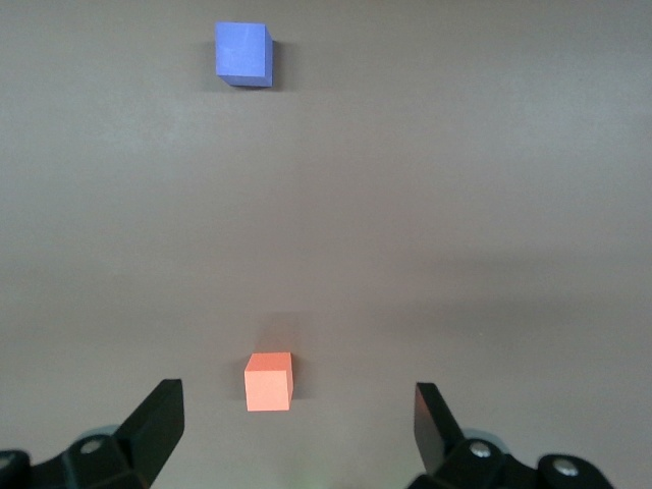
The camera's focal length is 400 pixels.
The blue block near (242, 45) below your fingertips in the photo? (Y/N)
N.
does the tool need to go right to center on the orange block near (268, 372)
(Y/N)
N.
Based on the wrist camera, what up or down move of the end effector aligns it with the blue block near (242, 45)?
10.4 inches up.
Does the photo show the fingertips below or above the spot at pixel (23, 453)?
Above.
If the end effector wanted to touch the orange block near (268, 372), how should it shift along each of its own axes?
2.8 inches left; 6.5 inches down; 15.0 inches forward.
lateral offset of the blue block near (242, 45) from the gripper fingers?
3.5 inches left.
